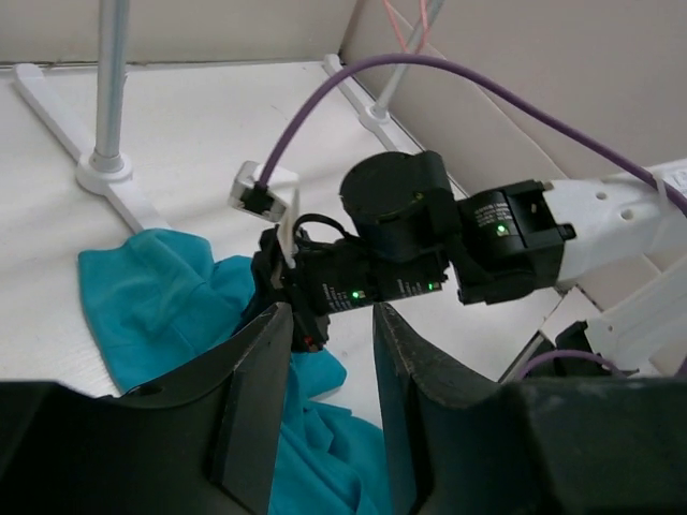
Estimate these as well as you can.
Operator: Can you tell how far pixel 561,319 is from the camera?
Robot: 748 mm
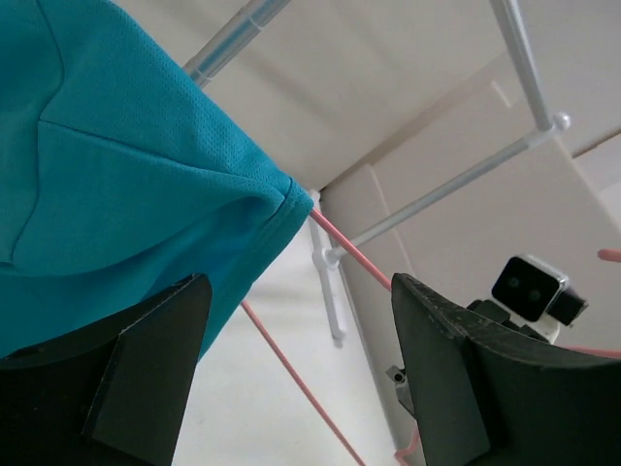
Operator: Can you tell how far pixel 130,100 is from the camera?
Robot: 156 mm
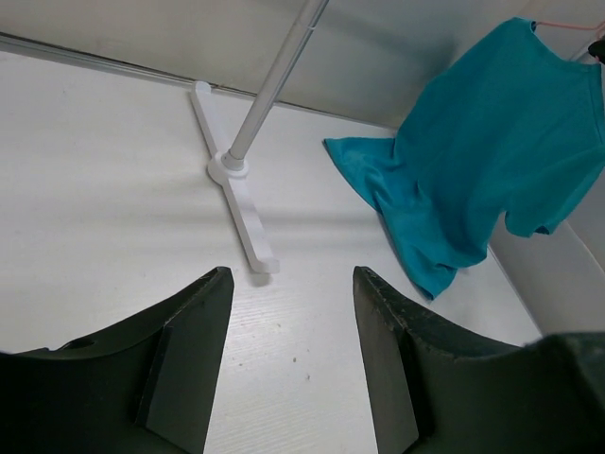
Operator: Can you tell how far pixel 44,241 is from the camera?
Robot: 393 mm
